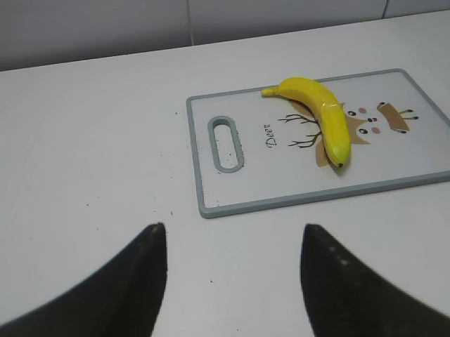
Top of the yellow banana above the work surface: 4.0 centimetres
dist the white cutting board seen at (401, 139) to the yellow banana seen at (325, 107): 11.2 centimetres
